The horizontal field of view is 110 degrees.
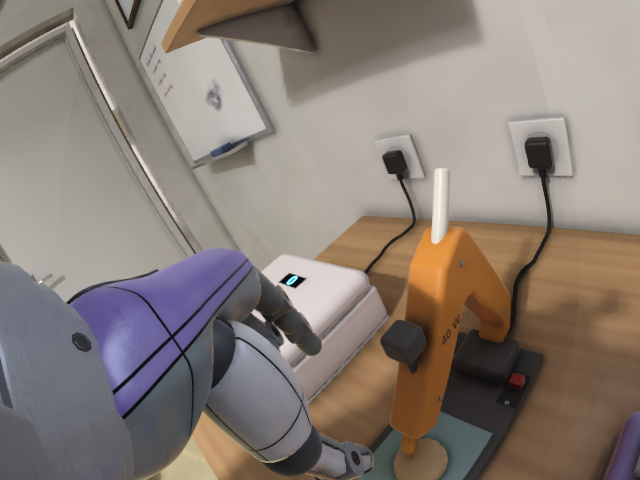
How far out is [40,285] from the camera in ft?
0.162

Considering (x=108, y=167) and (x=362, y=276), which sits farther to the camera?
(x=108, y=167)

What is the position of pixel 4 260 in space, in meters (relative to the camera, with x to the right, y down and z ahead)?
(-1.417, 0.092, 1.011)

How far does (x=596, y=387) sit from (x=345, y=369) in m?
0.292

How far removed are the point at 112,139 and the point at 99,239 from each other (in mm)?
477

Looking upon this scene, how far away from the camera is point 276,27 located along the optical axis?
49.2 cm

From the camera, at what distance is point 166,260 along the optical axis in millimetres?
1540

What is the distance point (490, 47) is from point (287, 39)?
0.340 m

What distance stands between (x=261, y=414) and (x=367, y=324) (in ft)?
1.133

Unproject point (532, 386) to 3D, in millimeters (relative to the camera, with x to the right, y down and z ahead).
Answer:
(207, 143, 256)

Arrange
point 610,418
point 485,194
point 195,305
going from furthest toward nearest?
point 485,194, point 610,418, point 195,305

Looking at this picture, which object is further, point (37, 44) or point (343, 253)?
point (37, 44)

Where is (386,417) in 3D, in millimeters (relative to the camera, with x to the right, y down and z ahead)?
(70, 186, 310)

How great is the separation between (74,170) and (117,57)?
556mm

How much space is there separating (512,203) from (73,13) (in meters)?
1.879

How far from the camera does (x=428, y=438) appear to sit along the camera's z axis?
26.0 cm

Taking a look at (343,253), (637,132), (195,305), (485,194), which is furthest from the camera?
(343,253)

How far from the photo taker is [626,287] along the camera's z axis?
27.0cm

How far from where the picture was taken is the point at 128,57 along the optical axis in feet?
3.914

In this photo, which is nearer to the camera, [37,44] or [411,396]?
[411,396]

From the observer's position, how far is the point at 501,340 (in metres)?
0.285

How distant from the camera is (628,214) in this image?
0.315 metres

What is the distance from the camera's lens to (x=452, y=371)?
31.3 centimetres
